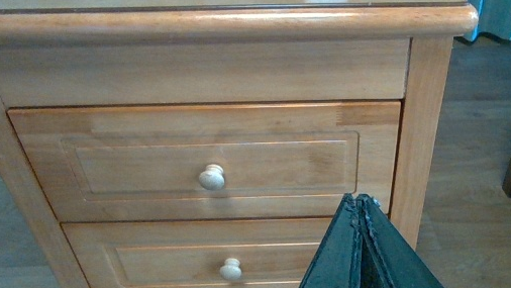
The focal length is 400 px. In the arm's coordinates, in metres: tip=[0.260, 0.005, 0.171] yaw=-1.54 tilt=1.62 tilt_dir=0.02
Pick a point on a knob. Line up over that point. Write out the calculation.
Knob: pixel (213, 179)
Where the gripper would land: below the image
Gap right in the image ≈ -0.111 m
Gap up in the image ≈ 0.246 m
Image right, in the arm's axes = (cos(yaw), sin(yaw)) = (cos(-1.54), sin(-1.54)) = (0.031, -1.000)
Image up, in the arm's axes = (-sin(yaw), cos(yaw)) = (1.000, 0.031)
Move = gap right × image right + gap up × image up = -0.111 × (0.031, -1.000) + 0.246 × (1.000, 0.031) = (0.243, 0.119) m
Target = tip + move = (0.260, 0.005) + (0.243, 0.119) = (0.503, 0.124) m
Distance to move = √(0.243² + 0.119²) = 0.271 m
Lined up before moving (within 0.02 m)? 0.271 ≥ 0.02, so no
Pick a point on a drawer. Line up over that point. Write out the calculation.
Drawer: pixel (107, 164)
Where the gripper would land: below the image
Gap right in the image ≈ -0.223 m
Gap up in the image ≈ 0.261 m
Image right, in the arm's axes = (cos(yaw), sin(yaw)) = (cos(-1.54), sin(-1.54)) = (0.031, -1.000)
Image up, in the arm's axes = (-sin(yaw), cos(yaw)) = (1.000, 0.031)
Move = gap right × image right + gap up × image up = -0.223 × (0.031, -1.000) + 0.261 × (1.000, 0.031) = (0.254, 0.231) m
Target = tip + move = (0.260, 0.005) + (0.254, 0.231) = (0.514, 0.236) m
Distance to move = √(0.254² + 0.231²) = 0.343 m
Lined up before moving (within 0.02 m)? 0.343 ≥ 0.02, so no
